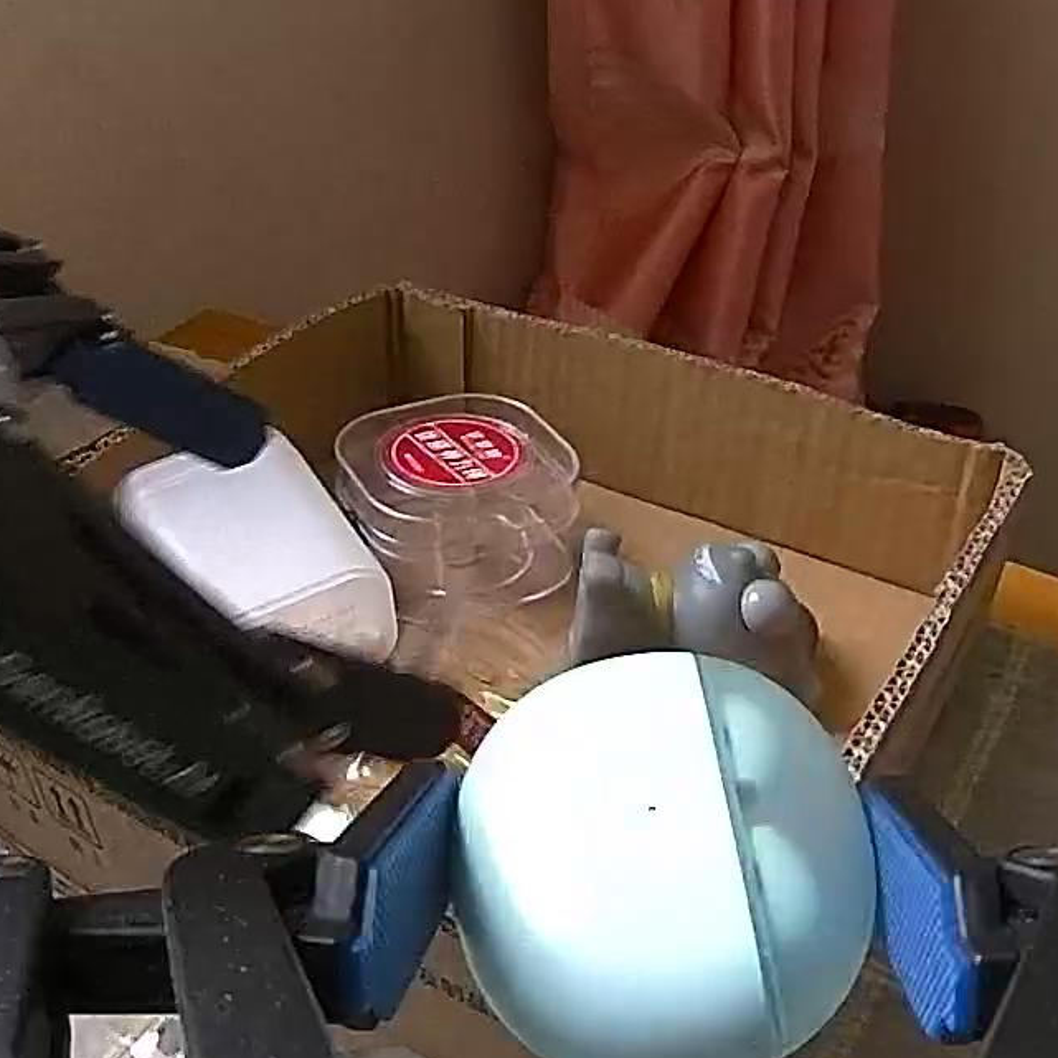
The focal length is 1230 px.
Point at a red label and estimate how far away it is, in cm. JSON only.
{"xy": [451, 446], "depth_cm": 39.7}
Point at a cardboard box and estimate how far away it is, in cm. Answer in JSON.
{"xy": [882, 514], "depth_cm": 41.1}
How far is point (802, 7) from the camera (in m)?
0.739
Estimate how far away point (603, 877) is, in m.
0.113
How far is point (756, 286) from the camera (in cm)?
84.2
